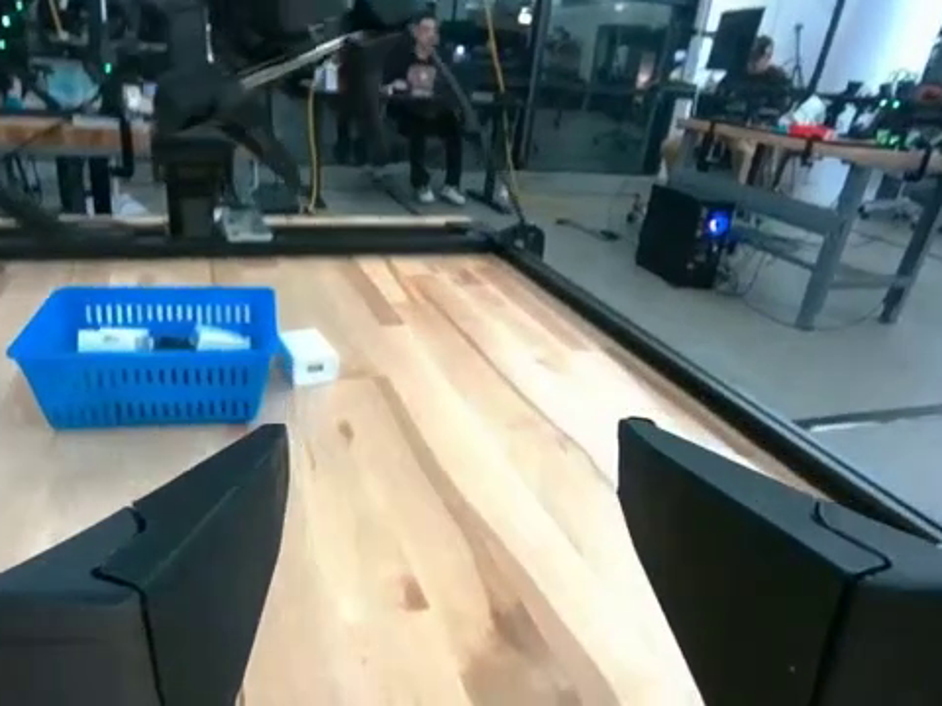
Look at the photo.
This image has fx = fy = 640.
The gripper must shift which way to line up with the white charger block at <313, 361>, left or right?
Relative to the gripper, the white charger block at <313, 361> is on the left.
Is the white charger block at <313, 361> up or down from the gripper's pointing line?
In the tool frame, the vertical direction toward the white charger block at <313, 361> is down.
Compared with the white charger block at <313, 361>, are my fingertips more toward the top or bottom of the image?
The fingertips are closer to the bottom edge than the white charger block at <313, 361>.
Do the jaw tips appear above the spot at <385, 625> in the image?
Yes.
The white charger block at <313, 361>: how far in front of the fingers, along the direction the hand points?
The approach-axis offset between the TCP and the white charger block at <313, 361> is 33.5 centimeters.
